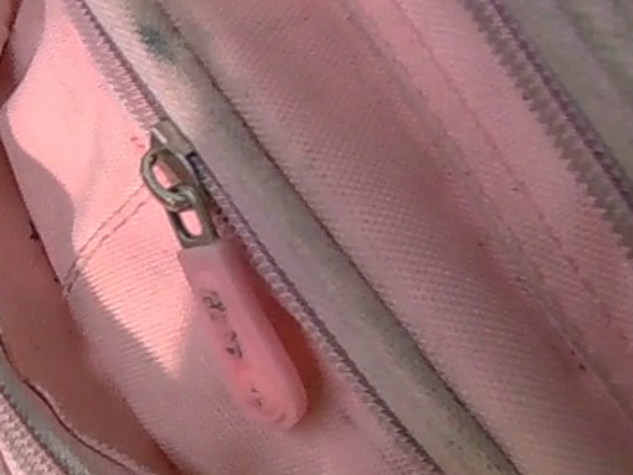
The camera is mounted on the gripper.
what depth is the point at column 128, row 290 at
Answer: Roughly 11.6 cm from the viewpoint.
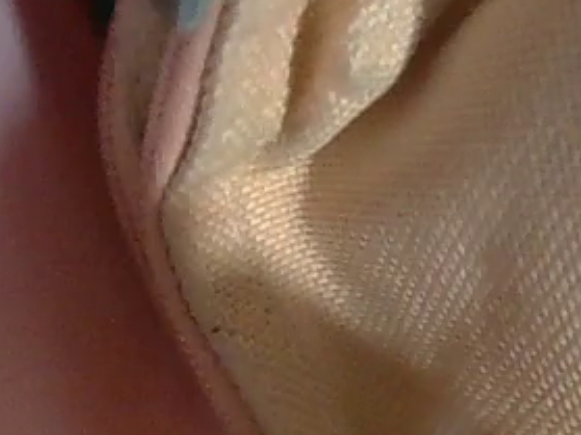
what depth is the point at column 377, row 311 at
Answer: Roughly 8.8 cm from the viewpoint.
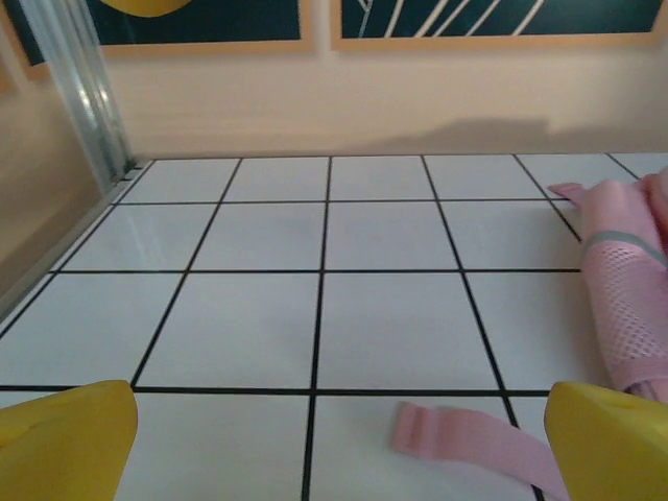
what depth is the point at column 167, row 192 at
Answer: Roughly 40.2 cm from the viewpoint.
